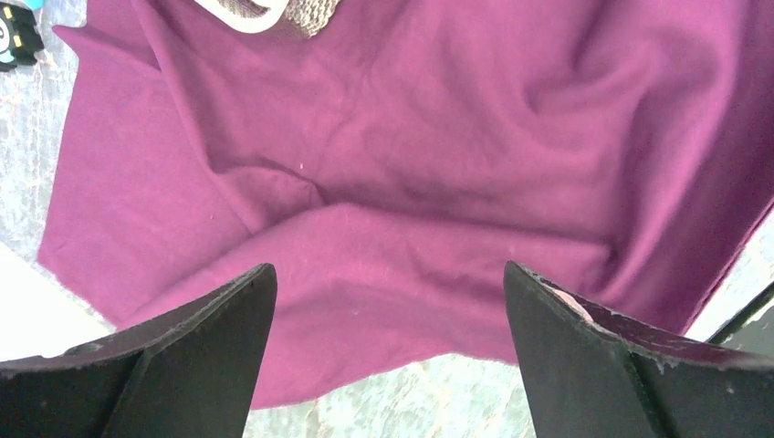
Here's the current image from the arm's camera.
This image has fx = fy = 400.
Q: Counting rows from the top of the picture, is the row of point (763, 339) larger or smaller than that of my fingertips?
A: larger
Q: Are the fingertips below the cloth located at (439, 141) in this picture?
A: yes
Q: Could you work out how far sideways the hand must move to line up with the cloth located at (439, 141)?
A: 36 mm to the right
